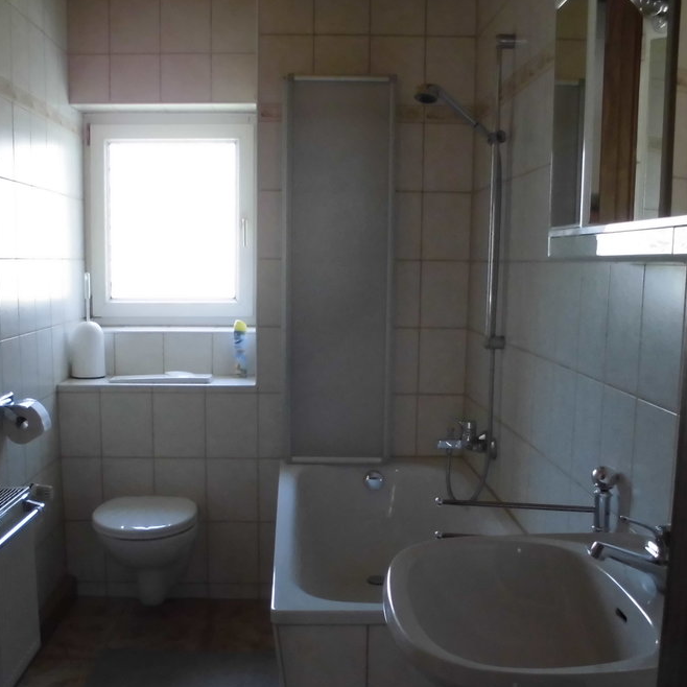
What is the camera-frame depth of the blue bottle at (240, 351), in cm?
378.3
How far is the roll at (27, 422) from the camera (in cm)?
285.8
